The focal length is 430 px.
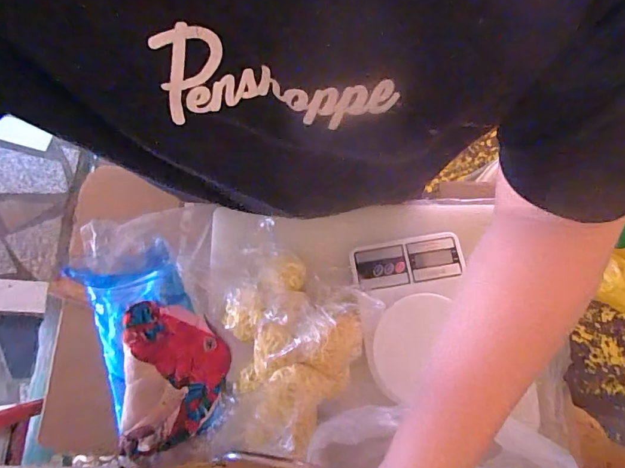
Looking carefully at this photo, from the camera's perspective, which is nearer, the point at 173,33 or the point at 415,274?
the point at 173,33

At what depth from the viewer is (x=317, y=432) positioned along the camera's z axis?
508 mm

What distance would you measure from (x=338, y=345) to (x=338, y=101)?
0.35 meters

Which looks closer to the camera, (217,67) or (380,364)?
(217,67)

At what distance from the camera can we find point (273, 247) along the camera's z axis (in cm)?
53.2

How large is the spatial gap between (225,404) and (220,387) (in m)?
0.02

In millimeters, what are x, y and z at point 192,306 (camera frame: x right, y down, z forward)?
(-155, 95, 588)

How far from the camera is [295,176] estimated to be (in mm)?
399

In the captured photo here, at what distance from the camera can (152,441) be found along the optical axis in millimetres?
570

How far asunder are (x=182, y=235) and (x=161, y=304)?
0.11 metres

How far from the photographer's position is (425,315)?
1.881 feet

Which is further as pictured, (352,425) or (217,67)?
(352,425)

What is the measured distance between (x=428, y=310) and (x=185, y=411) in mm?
339

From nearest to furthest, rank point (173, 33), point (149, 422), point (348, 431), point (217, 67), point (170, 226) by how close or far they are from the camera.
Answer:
point (173, 33) → point (217, 67) → point (348, 431) → point (149, 422) → point (170, 226)

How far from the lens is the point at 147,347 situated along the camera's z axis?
567 mm

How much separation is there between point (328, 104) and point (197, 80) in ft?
0.25

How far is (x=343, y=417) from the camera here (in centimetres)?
51.8

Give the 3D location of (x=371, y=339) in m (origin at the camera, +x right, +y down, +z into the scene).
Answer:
(0.077, 0.137, 0.564)

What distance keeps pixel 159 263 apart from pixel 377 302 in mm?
290

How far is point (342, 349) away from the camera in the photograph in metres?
0.53

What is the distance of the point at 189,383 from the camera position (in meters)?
0.57

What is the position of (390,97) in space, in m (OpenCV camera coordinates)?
(0.047, -0.083, 0.255)

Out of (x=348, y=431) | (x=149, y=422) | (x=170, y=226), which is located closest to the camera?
(x=348, y=431)
